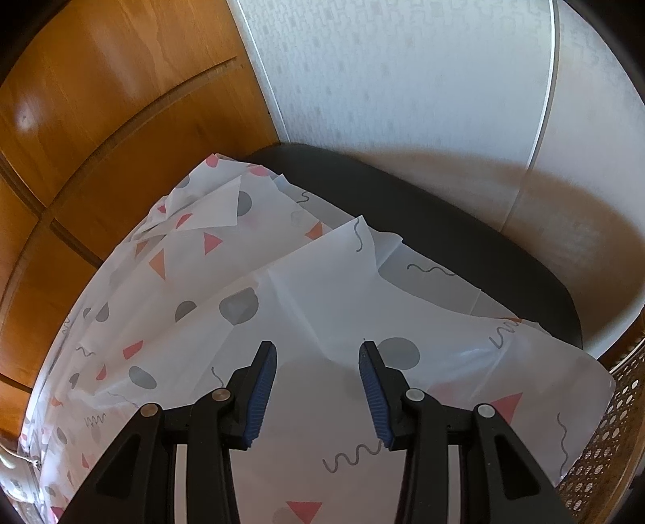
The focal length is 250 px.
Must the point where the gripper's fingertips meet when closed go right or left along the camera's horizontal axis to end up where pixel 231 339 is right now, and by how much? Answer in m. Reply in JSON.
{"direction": "left", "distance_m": 0.065}

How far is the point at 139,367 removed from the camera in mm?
175

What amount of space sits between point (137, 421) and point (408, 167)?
1.112 ft

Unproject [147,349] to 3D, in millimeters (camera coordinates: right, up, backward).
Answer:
(-151, -61, -177)

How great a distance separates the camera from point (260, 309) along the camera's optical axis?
0.549 ft

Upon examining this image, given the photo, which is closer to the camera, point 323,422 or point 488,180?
point 323,422

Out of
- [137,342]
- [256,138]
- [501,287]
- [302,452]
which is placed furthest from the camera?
[256,138]

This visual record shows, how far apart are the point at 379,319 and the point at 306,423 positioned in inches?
3.77

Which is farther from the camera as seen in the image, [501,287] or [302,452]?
[501,287]

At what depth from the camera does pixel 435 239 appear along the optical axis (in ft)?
0.732

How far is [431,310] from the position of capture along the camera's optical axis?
0.186 meters

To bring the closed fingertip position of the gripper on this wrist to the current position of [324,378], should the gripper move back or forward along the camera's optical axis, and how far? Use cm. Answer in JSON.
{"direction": "forward", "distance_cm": 4.8}

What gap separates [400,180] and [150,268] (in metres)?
0.326

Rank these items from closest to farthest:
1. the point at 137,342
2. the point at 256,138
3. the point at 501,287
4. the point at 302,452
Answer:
the point at 302,452, the point at 501,287, the point at 137,342, the point at 256,138

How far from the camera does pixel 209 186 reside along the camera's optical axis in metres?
0.267

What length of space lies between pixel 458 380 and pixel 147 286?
1.068ft

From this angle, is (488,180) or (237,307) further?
(488,180)

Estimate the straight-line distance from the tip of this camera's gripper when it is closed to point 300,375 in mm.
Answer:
64

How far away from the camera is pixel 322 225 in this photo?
25.8 cm

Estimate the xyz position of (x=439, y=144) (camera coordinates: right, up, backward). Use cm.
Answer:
(13.3, 15.0, -21.6)

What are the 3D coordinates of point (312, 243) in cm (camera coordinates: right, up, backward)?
(-0.4, 2.7, -17.4)

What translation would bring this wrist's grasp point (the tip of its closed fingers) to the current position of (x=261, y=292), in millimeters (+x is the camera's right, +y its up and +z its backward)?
(-39, 29, -35)

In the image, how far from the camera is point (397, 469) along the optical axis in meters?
0.132

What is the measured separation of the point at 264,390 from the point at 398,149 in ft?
0.976

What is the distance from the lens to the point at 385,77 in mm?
192

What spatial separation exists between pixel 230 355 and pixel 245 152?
365 mm

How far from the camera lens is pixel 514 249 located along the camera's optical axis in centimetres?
19.9
